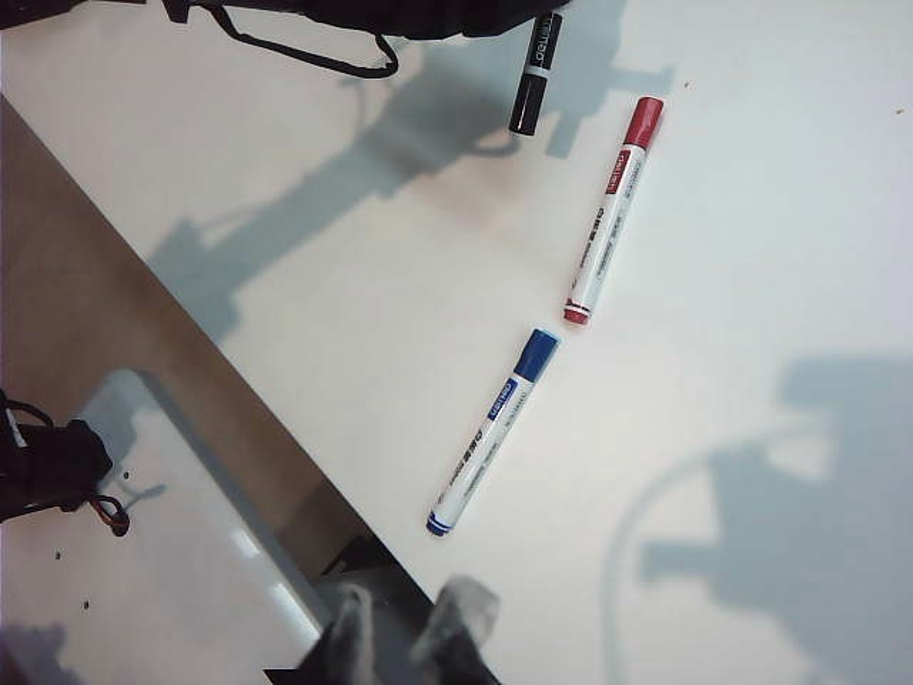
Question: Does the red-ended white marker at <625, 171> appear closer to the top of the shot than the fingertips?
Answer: yes

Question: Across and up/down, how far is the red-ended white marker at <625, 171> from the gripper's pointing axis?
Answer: 3.9 inches to the right; 1.5 inches down

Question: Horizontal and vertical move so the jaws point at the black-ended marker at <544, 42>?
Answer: 1.8 inches to the right; 1.4 inches up

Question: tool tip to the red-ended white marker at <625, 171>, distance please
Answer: 13.7 inches

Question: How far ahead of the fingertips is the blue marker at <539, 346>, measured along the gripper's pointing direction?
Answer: 10.9 inches

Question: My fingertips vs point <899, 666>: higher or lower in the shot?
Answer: higher

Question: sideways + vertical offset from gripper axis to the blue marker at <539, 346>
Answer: 2.0 inches to the right; 5.1 inches down

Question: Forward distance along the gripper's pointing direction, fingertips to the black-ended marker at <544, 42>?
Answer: 12.9 inches

